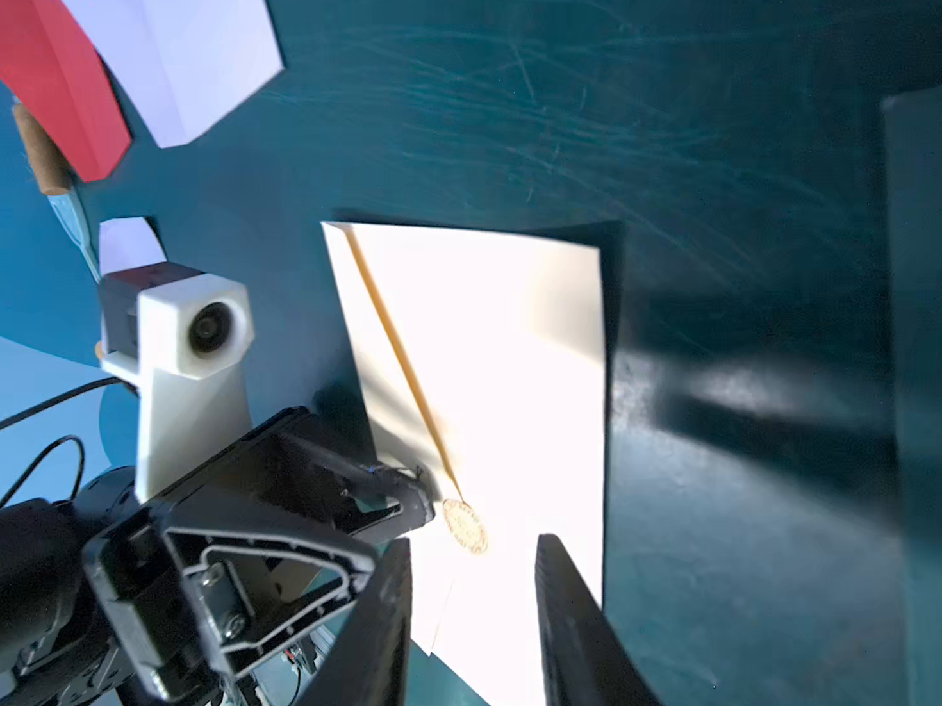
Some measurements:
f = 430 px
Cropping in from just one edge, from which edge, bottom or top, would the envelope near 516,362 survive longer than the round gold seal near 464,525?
bottom
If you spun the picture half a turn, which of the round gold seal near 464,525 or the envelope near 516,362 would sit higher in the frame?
the round gold seal
